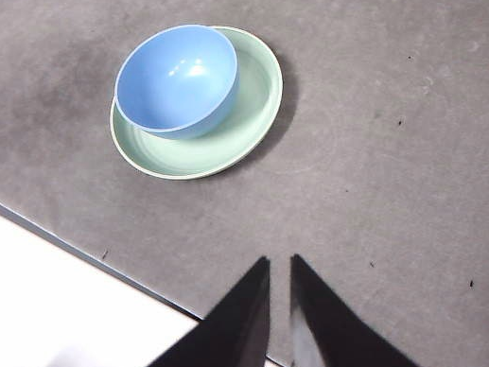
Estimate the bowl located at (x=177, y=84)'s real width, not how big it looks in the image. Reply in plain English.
About 13.2 cm.
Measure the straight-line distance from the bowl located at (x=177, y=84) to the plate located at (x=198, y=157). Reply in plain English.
I get 9.7 cm.
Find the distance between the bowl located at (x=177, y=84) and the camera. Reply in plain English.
It's roughly 49.2 cm from the lens.
